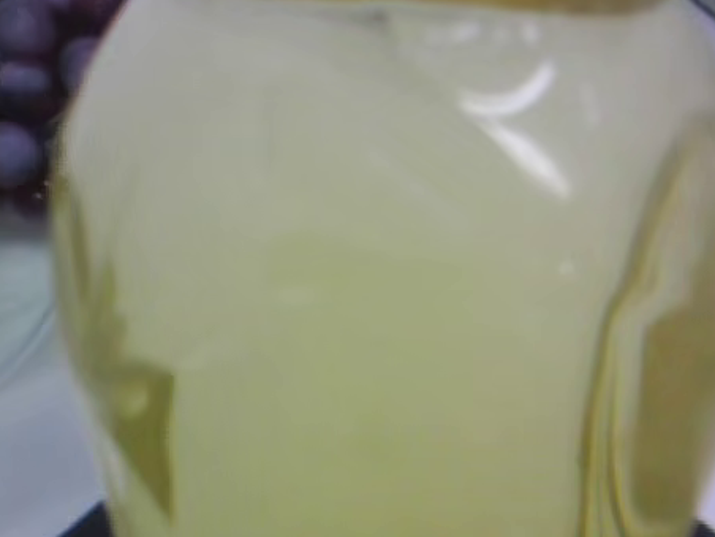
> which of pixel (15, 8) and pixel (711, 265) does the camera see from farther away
pixel (711, 265)
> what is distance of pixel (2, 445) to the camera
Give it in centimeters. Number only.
19.2
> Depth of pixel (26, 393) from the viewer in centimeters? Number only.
20.3
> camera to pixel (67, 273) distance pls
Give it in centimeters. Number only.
23.0
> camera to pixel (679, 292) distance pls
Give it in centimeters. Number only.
25.1
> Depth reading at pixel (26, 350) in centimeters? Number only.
21.2
